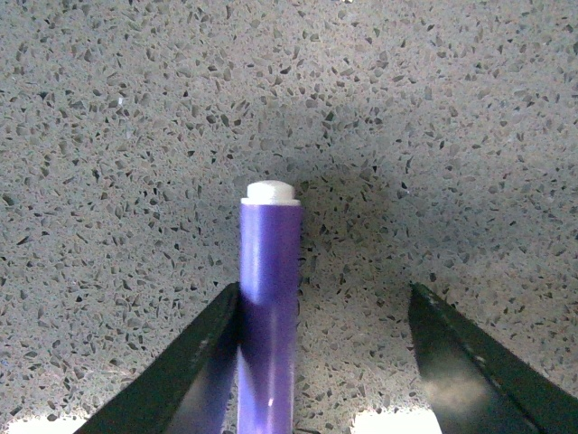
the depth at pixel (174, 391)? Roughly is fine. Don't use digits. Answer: sixty-two millimetres
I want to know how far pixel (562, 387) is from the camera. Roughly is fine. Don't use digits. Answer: one hundred four millimetres
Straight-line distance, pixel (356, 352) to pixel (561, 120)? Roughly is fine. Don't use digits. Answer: eighty-five millimetres
